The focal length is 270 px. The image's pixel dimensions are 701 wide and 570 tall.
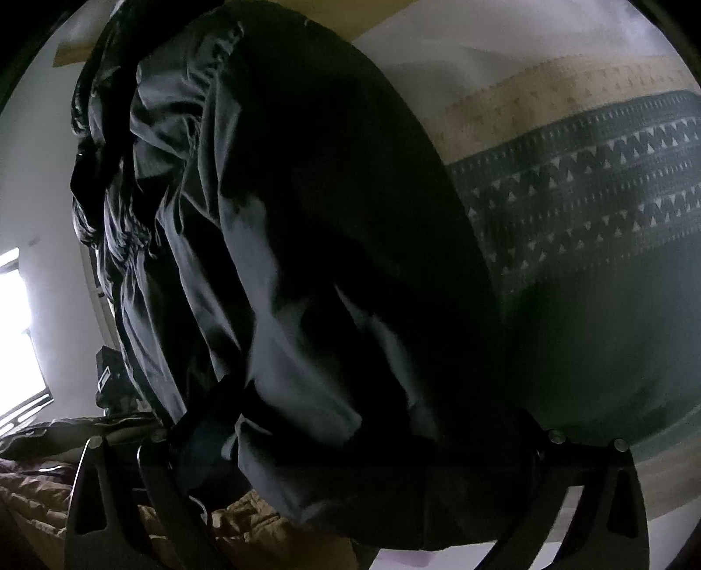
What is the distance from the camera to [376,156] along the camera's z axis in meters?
0.078

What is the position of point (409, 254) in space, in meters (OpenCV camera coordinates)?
(0.016, -0.013, 0.079)

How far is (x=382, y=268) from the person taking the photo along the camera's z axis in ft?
0.262

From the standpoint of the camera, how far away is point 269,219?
3.21 inches

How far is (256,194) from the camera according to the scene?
3.19 inches

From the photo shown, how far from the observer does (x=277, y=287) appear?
83 millimetres

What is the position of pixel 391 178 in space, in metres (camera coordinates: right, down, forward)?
(0.011, -0.038, 0.079)

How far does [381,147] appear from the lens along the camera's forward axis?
3.06 inches

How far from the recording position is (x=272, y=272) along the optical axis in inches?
3.24

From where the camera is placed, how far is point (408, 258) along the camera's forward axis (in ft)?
0.260

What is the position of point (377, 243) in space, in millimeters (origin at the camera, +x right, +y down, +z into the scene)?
(6, -17, 80)

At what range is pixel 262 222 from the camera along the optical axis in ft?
0.267
